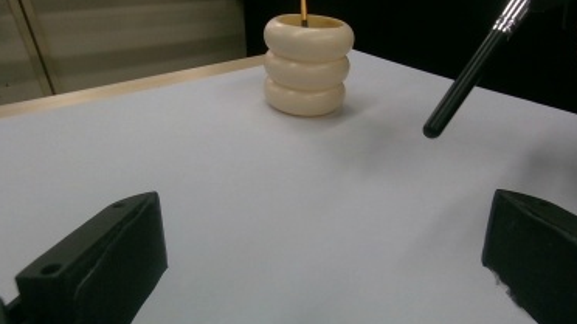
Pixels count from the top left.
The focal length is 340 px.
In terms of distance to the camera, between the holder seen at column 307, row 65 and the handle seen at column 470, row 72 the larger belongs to the holder.
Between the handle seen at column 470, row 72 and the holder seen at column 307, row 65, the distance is 0.20 m.
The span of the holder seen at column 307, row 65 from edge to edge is 0.10 m.
